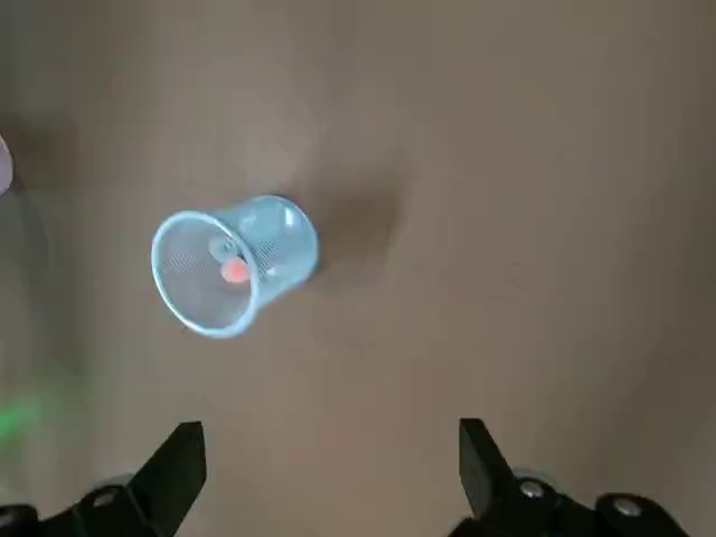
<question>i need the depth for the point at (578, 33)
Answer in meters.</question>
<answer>0.261m</answer>
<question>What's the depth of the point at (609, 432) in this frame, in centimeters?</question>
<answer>32.8cm</answer>
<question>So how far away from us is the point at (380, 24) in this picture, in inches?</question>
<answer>11.8in</answer>
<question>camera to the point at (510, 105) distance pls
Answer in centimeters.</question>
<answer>28.6cm</answer>
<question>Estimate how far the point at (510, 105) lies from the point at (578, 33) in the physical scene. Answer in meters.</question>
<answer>0.054m</answer>
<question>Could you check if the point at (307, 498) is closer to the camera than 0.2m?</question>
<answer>No</answer>
